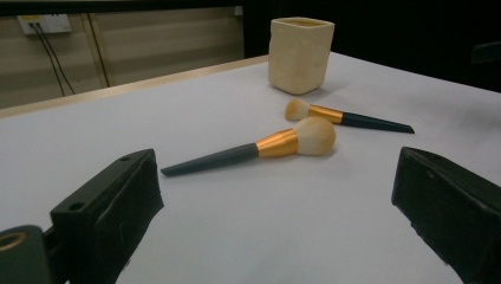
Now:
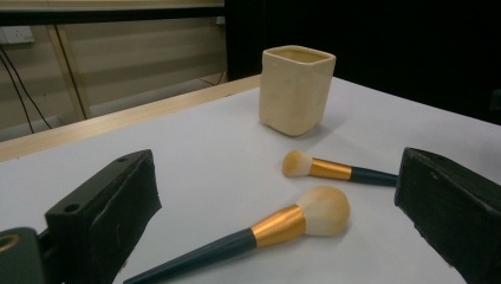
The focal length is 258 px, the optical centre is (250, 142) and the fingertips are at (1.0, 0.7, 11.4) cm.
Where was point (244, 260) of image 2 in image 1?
[248, 166]
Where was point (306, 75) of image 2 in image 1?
[307, 37]
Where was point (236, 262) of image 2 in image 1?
[241, 167]
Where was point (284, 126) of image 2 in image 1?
[289, 85]
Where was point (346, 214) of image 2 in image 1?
[332, 138]
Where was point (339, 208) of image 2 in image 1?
[325, 131]
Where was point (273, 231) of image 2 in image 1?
[272, 145]
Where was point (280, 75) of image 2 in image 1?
[285, 39]
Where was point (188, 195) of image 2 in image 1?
[205, 129]
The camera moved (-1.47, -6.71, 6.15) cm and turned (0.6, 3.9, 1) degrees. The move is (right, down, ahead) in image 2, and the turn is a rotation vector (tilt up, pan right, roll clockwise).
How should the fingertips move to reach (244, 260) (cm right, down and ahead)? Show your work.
In image 1: (248, 166)
Lens distortion: small
With the camera's turn undone = (248, 166) rotated by (-0.6, -3.9, -1) degrees = (231, 169)
Disparity in y = 169 - 260 = -91 px
Pixels from centre = 169 - 142 = 27 px
Depth = (focal length * move down - pixels from centre * move ahead) / disparity = (258 * (-6.71) - 27 * 6.15) / (-91) = (-1731.18 - 166.05) / (-91) = -1897.23 / (-91) = 20.8 cm
Right of the camera = (x - centre x) * depth / focal length = (244 - 250) * 20.8 / 258 = -0.5 cm
Down from the camera = (y - centre y) * depth / focal length = (260 - 142) * 20.8 / 258 = 9.5 cm
Offset = (right, down, depth) - fingertips = (-0.5, 9.5, 20.8) - (1.0, 0.7, 11.4) = (-1.5, 8.8, 9.4) cm
Would the fingertips close on that exact spot? no
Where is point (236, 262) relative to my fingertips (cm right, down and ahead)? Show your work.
In image 1: (241, 167)
Lens distortion: small
With the camera's turn undone = (241, 167) rotated by (-0.6, -3.9, -1) degrees = (224, 170)
Disparity in y = 170 - 262 = -92 px
Pixels from centre = 170 - 142 = 28 px
Depth = (focal length * move down - pixels from centre * move ahead) / disparity = (258 * (-6.71) - 28 * 6.15) / (-92) = (-1731.18 - 172.2) / (-92) = -1903.38 / (-92) = 20.7 cm
Right of the camera = (x - centre x) * depth / focal length = (236 - 250) * 20.7 / 258 = -1.1 cm
Down from the camera = (y - centre y) * depth / focal length = (262 - 142) * 20.7 / 258 = 9.6 cm
Offset = (right, down, depth) - fingertips = (-1.1, 9.6, 20.7) - (1.0, 0.7, 11.4) = (-2.1, 8.9, 9.3) cm
Would the fingertips close on that exact spot? no
